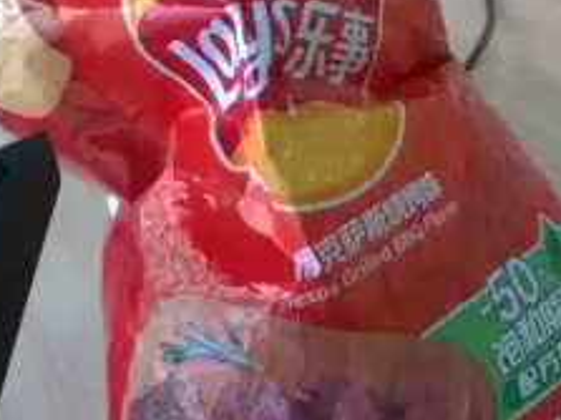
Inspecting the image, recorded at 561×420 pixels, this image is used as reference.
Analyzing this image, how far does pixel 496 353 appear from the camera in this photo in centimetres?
19.0

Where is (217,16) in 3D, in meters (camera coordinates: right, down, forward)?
(-0.013, -0.042, 0.178)

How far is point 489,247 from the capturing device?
19.1cm

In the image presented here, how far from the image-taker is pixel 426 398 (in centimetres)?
18.3

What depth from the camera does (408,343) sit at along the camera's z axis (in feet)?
0.602

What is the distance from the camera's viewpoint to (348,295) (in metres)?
0.179

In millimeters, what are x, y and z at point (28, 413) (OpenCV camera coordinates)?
(-83, 68, 278)

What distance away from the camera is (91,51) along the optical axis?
184mm

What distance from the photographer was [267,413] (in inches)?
6.88

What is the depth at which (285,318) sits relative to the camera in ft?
0.581

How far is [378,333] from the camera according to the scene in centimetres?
18.1

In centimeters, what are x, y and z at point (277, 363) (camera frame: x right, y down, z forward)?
(0.0, 3.3, 17.6)
